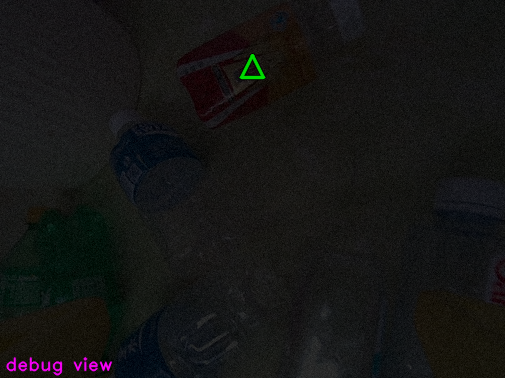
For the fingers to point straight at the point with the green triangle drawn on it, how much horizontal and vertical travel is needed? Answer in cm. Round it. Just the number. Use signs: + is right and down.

0, -6

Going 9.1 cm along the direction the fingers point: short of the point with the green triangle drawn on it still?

yep

